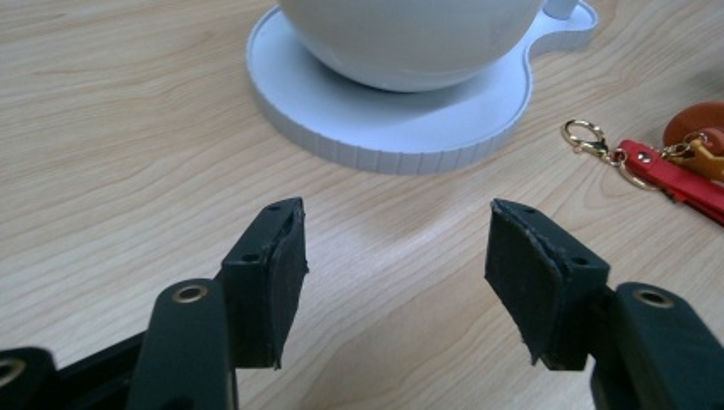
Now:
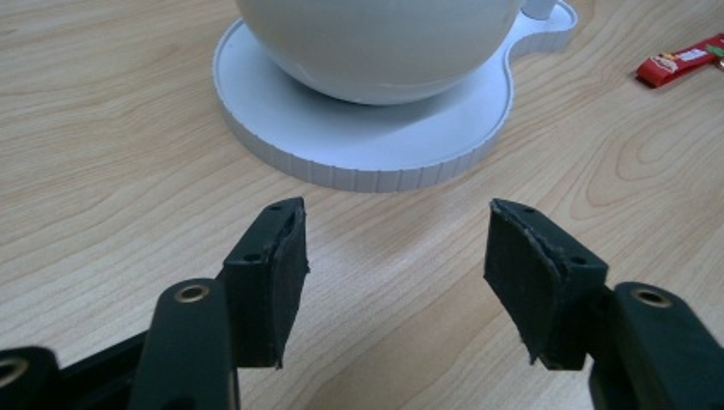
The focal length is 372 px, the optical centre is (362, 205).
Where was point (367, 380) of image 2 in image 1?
[385, 343]
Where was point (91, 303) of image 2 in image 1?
[132, 260]
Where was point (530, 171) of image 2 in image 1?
[545, 162]
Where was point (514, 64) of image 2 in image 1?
[534, 60]
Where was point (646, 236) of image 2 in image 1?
[657, 227]
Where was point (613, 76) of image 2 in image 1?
[632, 75]
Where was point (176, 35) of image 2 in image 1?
[211, 22]
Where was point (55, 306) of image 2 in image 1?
[100, 261]
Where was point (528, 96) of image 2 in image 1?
[546, 92]
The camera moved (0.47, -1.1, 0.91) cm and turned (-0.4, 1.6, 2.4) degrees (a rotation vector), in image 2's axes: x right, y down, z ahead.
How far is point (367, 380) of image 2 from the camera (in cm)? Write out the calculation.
Match in image 1: (385, 343)
Lens distortion: small
Corrected for the turn = (385, 343) rotated by (0.4, -1.6, -2.4) degrees = (380, 339)
Parallax in y = 339 - 380 = -41 px
Pixels from centre = 339 - 205 = 134 px
Depth = (focal length · move down - pixels from centre · move ahead) / parallax = (372 · (-1.1) - 134 · 0.91) / (-41) = (-409.2 - 121.94) / (-41) = -531.14 / (-41) = 13.0 cm
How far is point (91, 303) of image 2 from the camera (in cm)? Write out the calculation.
Match in image 1: (132, 260)
Lens distortion: small
Corrected for the turn = (132, 260) rotated by (0.4, -1.6, -2.4) degrees = (120, 268)
Parallax in y = 268 - 303 = -35 px
Pixels from centre = 268 - 205 = 63 px
Depth = (focal length · move down - pixels from centre · move ahead) / parallax = (372 · (-1.1) - 63 · 0.91) / (-35) = (-409.2 - 57.33) / (-35) = -466.53 / (-35) = 13.3 cm
